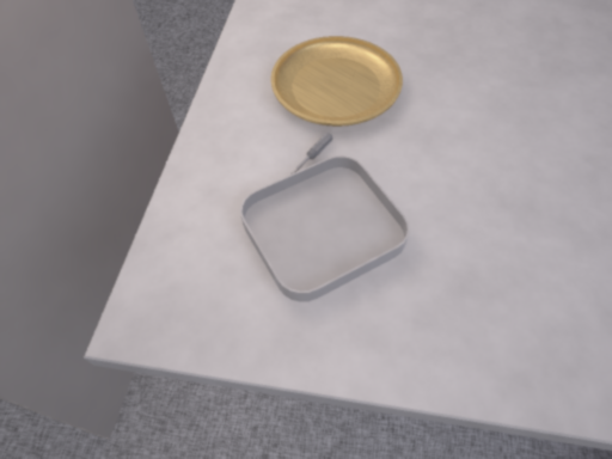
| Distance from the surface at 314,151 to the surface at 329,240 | 12.9 cm |
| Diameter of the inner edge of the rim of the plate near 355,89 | 17.6 cm |
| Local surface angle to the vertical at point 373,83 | 89° |
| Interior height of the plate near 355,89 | 1.7 cm |
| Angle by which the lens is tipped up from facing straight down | 33° |
